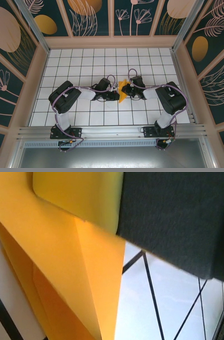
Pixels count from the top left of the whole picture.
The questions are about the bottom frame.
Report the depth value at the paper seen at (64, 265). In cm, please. Maybe 9.0cm.
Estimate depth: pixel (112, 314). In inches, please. Maybe 4.9in.
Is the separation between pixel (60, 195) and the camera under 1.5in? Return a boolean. false
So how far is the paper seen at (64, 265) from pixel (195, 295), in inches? Around 7.9in.
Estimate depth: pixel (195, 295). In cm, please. Looks like 24.9cm.
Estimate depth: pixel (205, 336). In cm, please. Close to 28.7cm.
